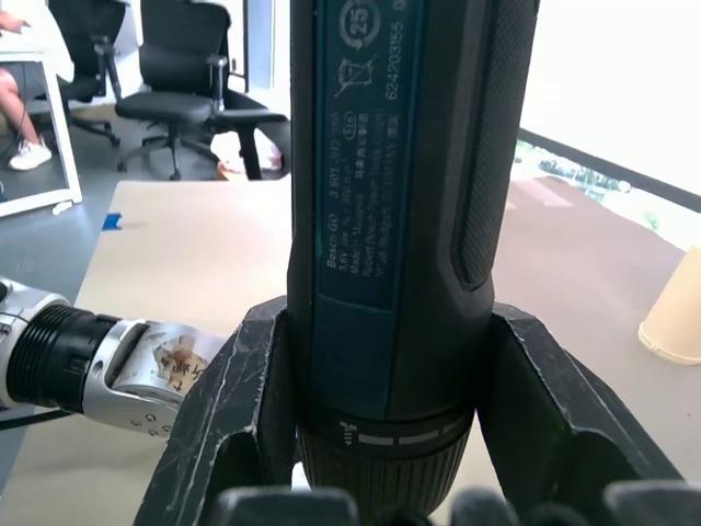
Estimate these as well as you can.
Question: Need depth of the point at <664, 458> from the camera. Roughly is fine.
Answer: Approx. 55 millimeters.

Question: Need depth of the point at <351, 304> from the camera. Roughly is fine.
Answer: Approx. 68 millimeters.

Question: Need depth of the point at <569, 359> from the camera. Roughly is fine.
Answer: Approx. 66 millimeters.

Question: Need depth of the point at <333, 297> from the camera. Roughly is fine.
Answer: Approx. 68 millimeters.

